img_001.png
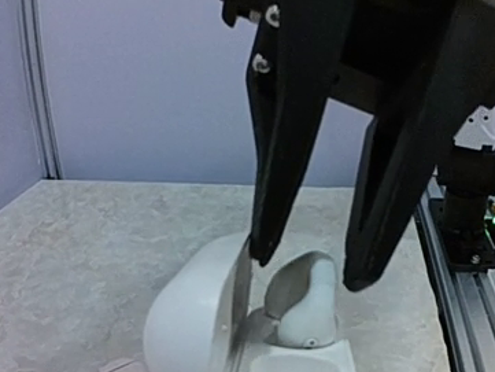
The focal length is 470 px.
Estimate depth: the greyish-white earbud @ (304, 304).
9.6 cm

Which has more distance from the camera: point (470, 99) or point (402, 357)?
Point (402, 357)

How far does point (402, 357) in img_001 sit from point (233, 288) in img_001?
37.3 cm

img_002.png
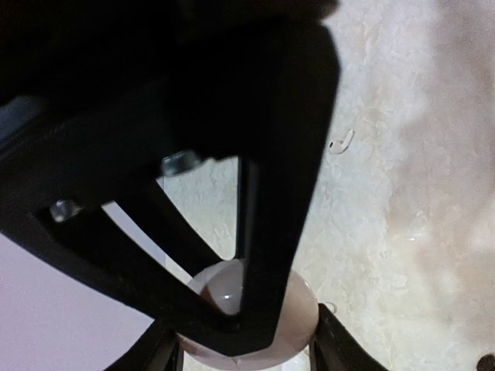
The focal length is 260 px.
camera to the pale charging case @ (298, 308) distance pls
7.8 cm

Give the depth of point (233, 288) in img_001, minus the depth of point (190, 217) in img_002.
-40.6 cm

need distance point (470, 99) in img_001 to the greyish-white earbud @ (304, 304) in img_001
6.1 cm

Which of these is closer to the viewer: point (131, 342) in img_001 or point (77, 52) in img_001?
Point (131, 342) in img_001

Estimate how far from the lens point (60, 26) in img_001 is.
84.1 cm

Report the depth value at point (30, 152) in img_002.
2.7 cm

